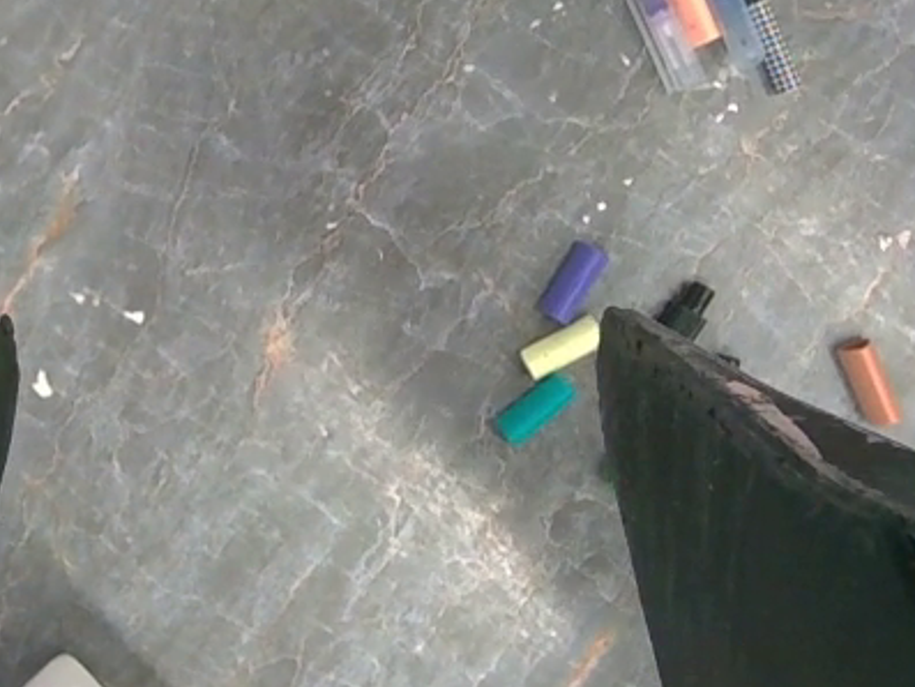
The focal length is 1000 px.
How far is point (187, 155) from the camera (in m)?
0.392
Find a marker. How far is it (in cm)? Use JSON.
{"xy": [676, 65], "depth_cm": 36.8}
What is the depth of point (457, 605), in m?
0.383
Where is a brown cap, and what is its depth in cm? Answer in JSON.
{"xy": [858, 363], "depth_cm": 36.0}
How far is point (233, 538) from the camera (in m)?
0.391
